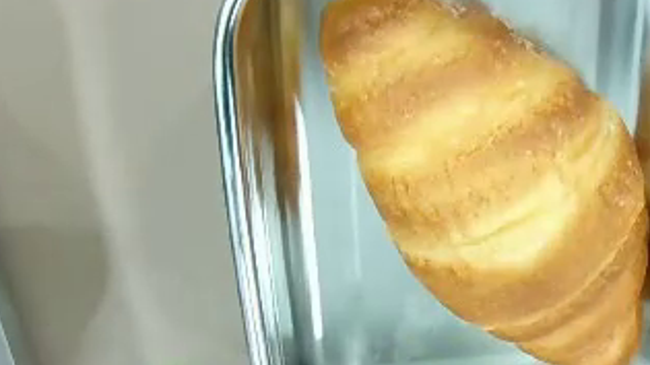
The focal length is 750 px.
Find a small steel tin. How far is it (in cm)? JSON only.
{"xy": [250, 188], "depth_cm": 16.6}
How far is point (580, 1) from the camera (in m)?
0.202
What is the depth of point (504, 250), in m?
0.178
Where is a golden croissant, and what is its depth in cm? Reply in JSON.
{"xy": [488, 168], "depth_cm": 17.3}
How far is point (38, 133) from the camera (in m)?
0.204
